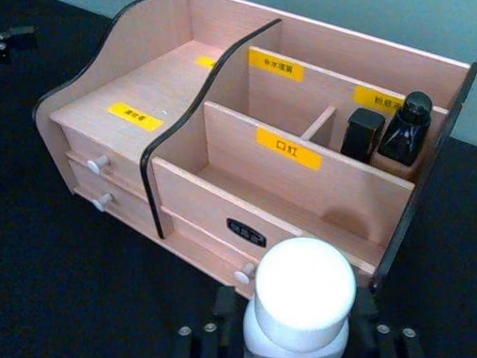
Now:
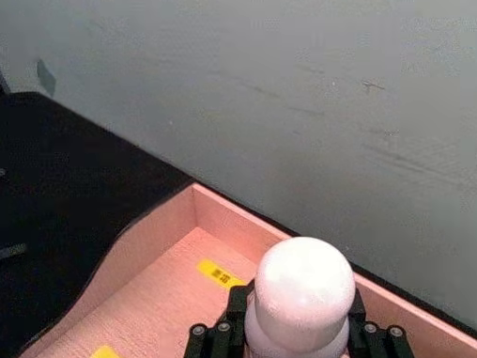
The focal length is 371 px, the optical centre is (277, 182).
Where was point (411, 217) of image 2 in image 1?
[388, 26]
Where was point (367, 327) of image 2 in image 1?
on the gripper
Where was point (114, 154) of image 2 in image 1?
[101, 27]
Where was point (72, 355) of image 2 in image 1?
[92, 108]
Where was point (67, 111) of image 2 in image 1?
out of view
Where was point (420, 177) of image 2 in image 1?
out of view
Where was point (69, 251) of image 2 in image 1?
hidden
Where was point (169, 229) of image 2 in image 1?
[168, 28]
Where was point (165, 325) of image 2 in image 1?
[172, 92]
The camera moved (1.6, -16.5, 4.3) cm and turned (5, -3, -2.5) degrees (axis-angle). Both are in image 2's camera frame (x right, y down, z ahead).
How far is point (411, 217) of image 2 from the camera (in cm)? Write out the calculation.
Same point in image 1: (388, 26)
Lens distortion: small
Without the rotation = (388, 26) rotated by (-5, 3, 2.5) degrees = (412, 66)
Disparity in y = 66 - 217 = -151 px
Pixels from centre = 66 - 182 = -116 px
Depth = (focal length * move down - pixels from centre * move ahead) / disparity = (371 * (-16.5) - (-116) * 4.3) / (-151) = (-6121.5 - (-498.8)) / (-151) = -5622.7 / (-151) = 37.2 cm
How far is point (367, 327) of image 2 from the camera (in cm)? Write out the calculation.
Same point in image 1: it moves with the camera, so can't triangulate
Depth ≈ 14.0 cm
